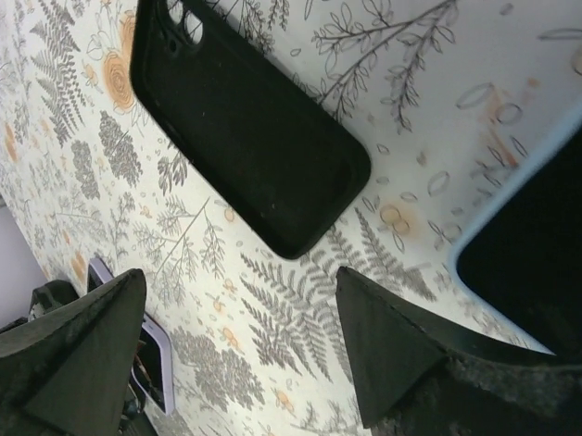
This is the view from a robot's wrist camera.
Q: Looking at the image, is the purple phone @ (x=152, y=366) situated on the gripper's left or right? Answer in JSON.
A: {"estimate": "left"}
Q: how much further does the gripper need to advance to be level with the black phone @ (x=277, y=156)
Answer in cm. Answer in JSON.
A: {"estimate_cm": 6.6}
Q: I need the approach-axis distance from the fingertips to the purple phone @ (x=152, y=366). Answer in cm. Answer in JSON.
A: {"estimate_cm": 8.2}
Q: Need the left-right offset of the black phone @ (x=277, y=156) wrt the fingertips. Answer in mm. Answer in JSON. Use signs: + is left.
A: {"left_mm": -18}
